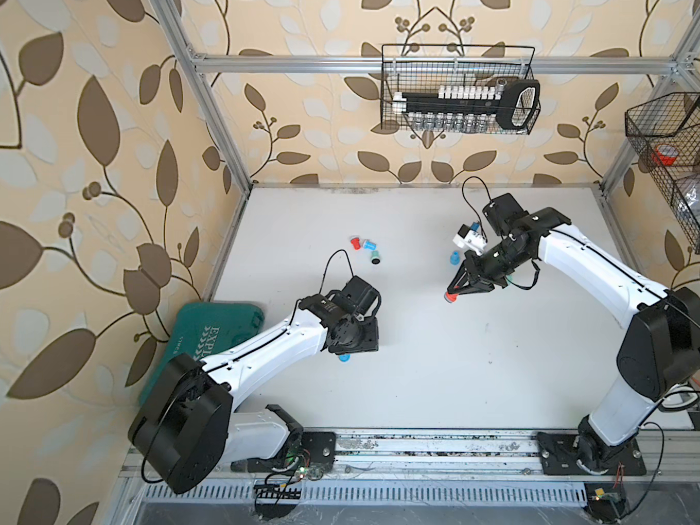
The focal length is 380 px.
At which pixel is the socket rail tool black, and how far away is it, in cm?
(515, 102), 84.5 cm
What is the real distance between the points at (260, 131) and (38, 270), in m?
0.647
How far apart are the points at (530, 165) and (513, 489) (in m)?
0.862
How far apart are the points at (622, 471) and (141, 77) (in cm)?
124.5
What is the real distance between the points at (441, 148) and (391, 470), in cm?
82.8
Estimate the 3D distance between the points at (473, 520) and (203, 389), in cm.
55.2
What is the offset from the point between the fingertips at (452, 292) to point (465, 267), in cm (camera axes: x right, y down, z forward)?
2.2, -5.5, -3.4
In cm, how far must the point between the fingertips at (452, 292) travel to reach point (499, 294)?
9.6
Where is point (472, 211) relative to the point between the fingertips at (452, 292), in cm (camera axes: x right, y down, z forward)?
4.5, -17.2, 1.4
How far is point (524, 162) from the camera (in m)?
1.191
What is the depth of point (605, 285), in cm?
51.9
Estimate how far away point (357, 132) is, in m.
1.102
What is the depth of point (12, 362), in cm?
53.9
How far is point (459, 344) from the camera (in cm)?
91.3
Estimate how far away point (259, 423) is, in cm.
58.3
